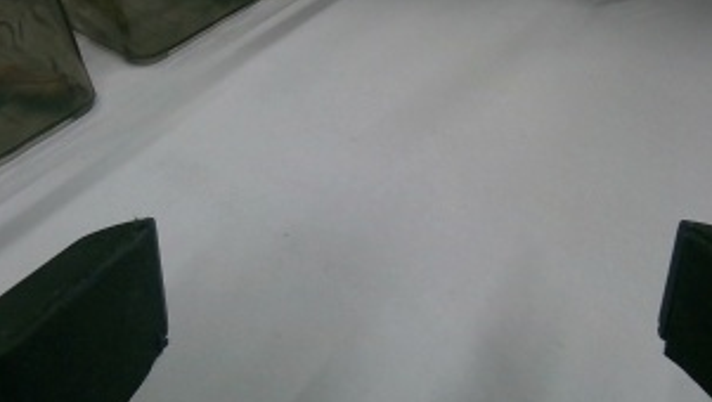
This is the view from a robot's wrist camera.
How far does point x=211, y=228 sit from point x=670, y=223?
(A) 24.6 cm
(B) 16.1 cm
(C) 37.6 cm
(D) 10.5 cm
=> (B) 16.1 cm
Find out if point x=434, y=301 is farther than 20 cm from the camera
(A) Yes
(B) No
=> (B) No
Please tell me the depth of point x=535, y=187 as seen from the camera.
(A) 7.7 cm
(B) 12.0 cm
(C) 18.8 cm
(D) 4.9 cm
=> (C) 18.8 cm
